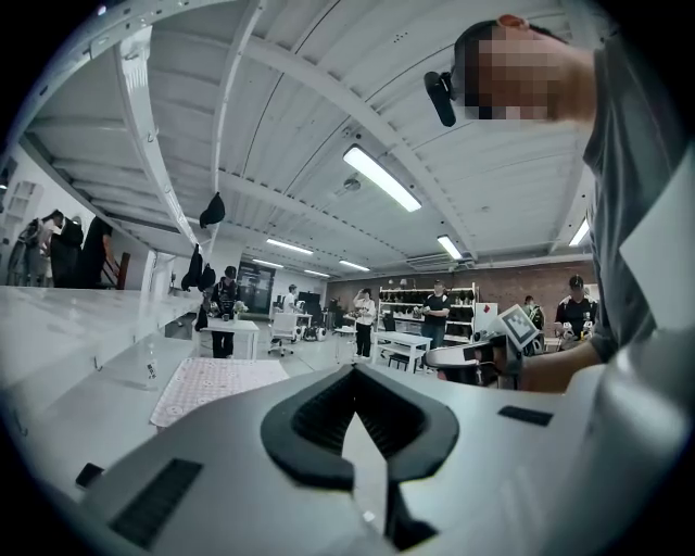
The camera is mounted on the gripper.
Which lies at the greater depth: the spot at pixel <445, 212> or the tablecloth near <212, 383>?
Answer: Of the spot at pixel <445, 212> and the tablecloth near <212, 383>, the one farther from the camera is the spot at pixel <445, 212>.
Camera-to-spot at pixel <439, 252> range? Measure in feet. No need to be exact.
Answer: The spot at pixel <439, 252> has a depth from the camera of 13 feet.
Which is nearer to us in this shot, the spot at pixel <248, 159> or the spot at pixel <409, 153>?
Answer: Of the two, the spot at pixel <248, 159> and the spot at pixel <409, 153>, the one nearest the camera is the spot at pixel <409, 153>.
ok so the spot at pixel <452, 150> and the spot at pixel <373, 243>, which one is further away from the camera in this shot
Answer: Between the spot at pixel <452, 150> and the spot at pixel <373, 243>, the more distant from the lens is the spot at pixel <373, 243>.
